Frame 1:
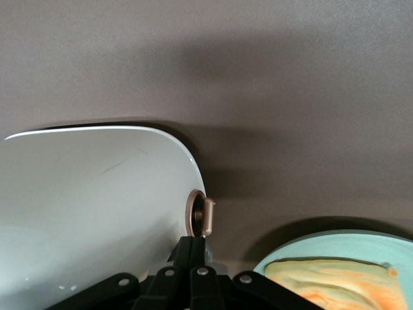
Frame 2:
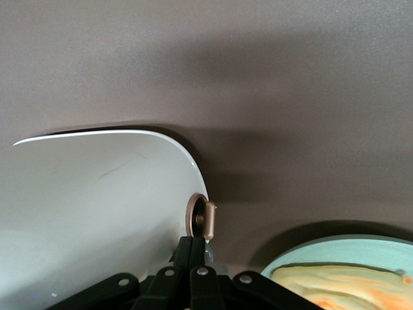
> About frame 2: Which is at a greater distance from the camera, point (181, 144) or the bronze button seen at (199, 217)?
point (181, 144)
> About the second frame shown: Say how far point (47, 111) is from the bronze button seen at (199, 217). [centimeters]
19.4 centimetres
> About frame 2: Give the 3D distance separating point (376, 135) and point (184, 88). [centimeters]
14.6 centimetres
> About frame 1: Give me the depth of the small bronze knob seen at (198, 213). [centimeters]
19.8 centimetres
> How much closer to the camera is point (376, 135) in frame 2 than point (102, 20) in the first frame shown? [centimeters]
3.0 centimetres
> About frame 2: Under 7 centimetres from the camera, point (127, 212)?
no
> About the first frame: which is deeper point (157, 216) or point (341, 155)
point (341, 155)
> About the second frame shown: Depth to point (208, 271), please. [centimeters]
10.8 centimetres
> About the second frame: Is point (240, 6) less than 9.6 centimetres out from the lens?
no
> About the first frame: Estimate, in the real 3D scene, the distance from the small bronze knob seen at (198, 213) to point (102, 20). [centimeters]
17.1 centimetres
